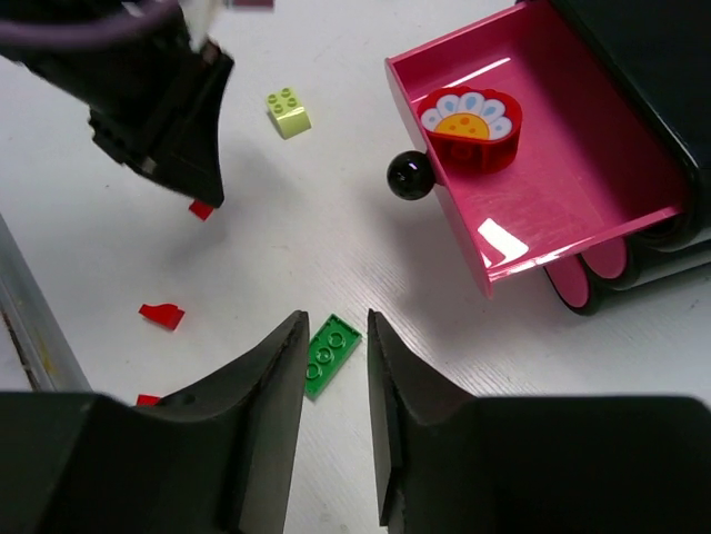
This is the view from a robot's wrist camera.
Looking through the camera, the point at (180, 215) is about 438 mm away.
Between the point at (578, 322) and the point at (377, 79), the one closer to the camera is the point at (578, 322).
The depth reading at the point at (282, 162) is 453 mm.
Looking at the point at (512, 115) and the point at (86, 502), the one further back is the point at (512, 115).
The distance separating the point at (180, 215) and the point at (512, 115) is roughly 328 mm.
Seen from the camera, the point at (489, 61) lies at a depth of 304 mm.
